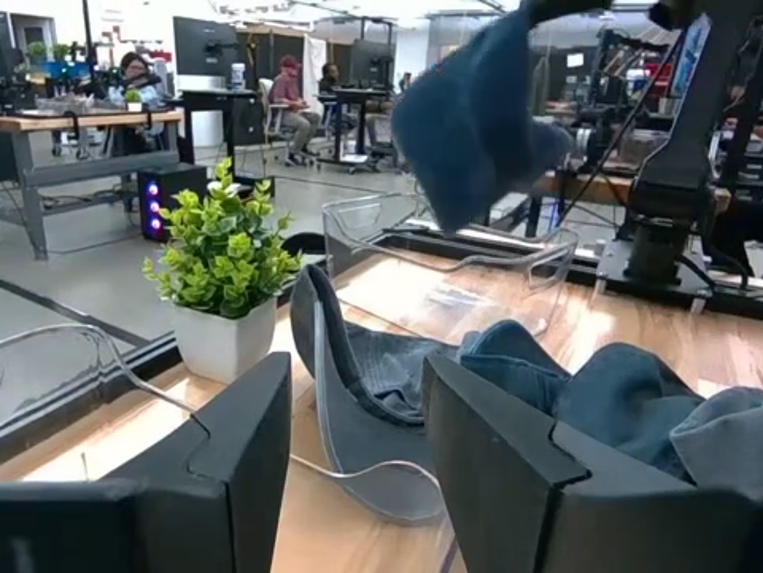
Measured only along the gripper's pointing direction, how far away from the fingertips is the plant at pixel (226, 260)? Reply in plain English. Only counting the approach direction, the plant at pixel (226, 260) is forward of the fingertip plane by 279 mm.
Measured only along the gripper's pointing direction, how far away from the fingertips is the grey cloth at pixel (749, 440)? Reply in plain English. Only counting the approach direction, the grey cloth at pixel (749, 440) is forward of the fingertip plane by 100 mm.
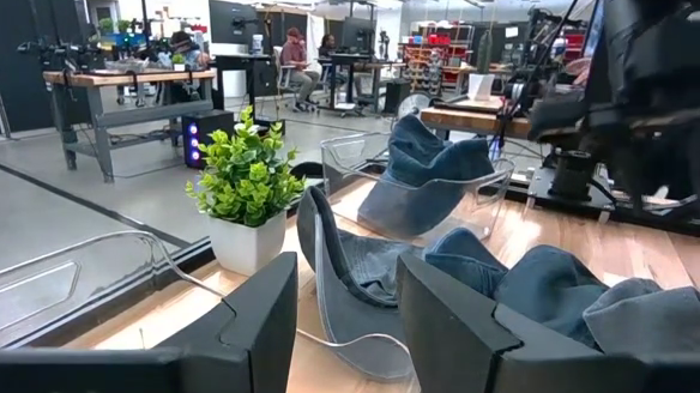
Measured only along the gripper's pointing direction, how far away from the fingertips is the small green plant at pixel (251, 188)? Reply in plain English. Only counting the approach direction, the small green plant at pixel (251, 188) is forward of the fingertip plane by 277 mm.
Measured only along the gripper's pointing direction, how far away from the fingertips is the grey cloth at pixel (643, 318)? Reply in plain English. Only counting the approach direction, the grey cloth at pixel (643, 318) is forward of the fingertip plane by 107 mm.
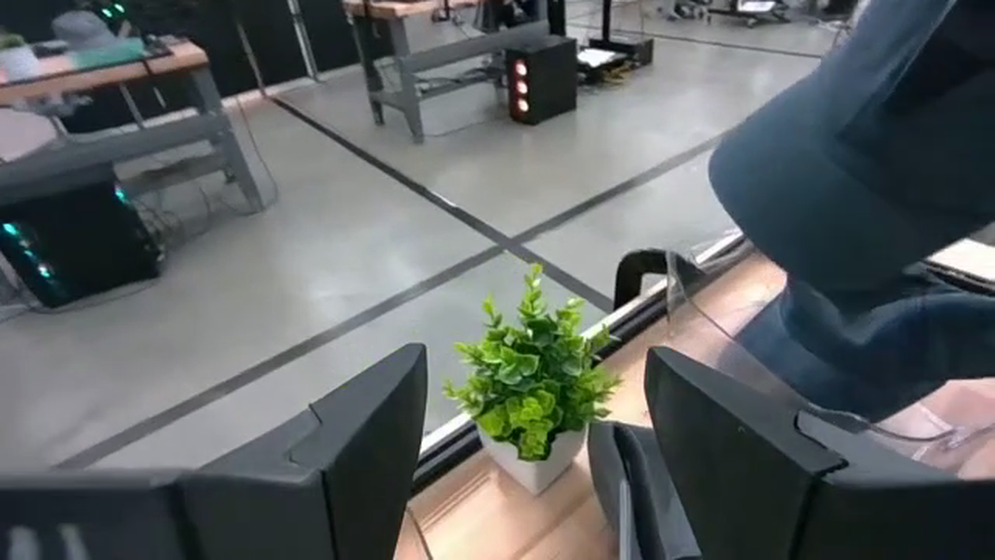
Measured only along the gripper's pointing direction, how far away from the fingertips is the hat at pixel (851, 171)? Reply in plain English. Only counting the approach direction, the hat at pixel (851, 171) is forward of the fingertip plane by 228 mm.
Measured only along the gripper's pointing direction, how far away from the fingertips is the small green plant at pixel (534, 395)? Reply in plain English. Only counting the approach direction, the small green plant at pixel (534, 395) is forward of the fingertip plane by 197 mm.
